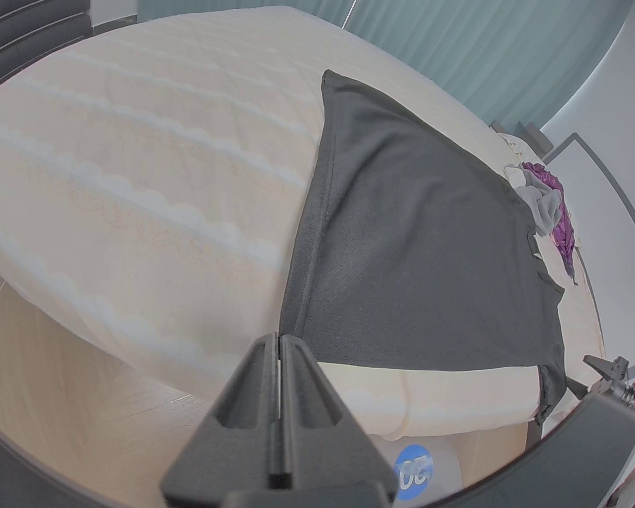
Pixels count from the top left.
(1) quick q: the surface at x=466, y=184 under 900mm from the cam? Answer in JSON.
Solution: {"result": true}
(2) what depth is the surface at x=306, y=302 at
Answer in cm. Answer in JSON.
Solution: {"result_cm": 14.2}
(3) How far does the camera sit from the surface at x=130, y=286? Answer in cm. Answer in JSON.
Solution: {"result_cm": 10.4}
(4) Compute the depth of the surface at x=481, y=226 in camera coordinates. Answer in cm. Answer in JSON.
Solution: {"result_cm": 31.0}
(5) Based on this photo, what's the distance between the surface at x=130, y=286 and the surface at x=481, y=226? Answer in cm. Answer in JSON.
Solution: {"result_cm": 41.4}
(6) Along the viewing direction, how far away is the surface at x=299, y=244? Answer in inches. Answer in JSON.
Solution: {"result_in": 6.3}
